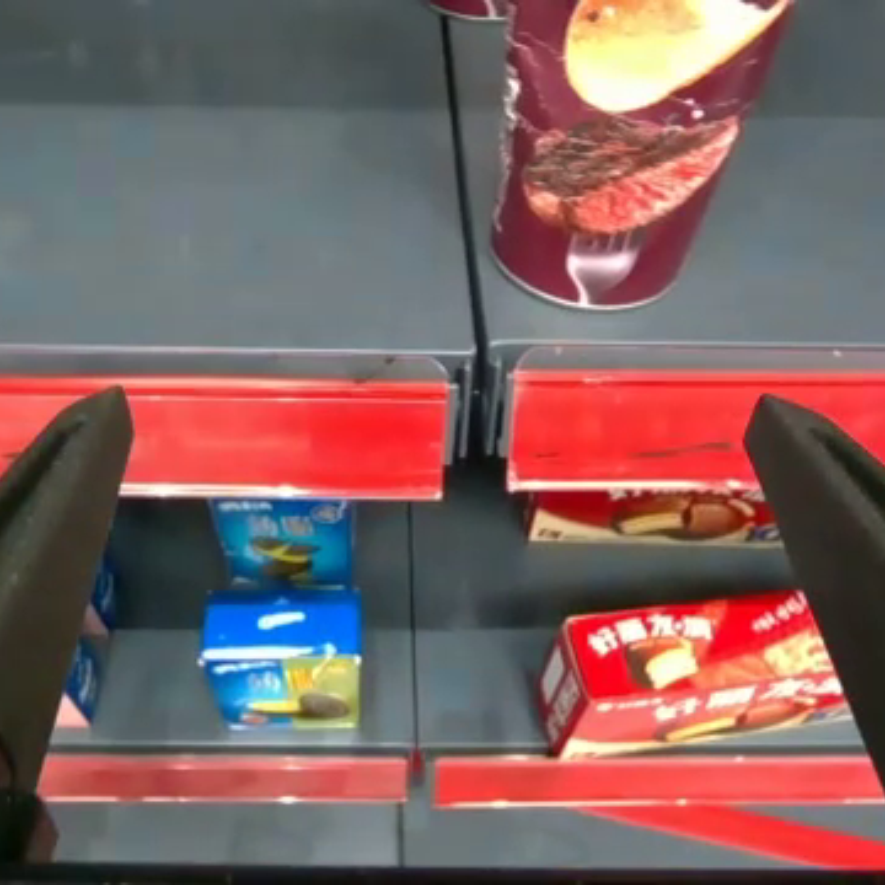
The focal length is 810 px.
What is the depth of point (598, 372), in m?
0.238
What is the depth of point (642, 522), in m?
0.609
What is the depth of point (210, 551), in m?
0.606
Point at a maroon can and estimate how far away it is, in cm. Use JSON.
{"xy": [633, 72], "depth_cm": 19.3}
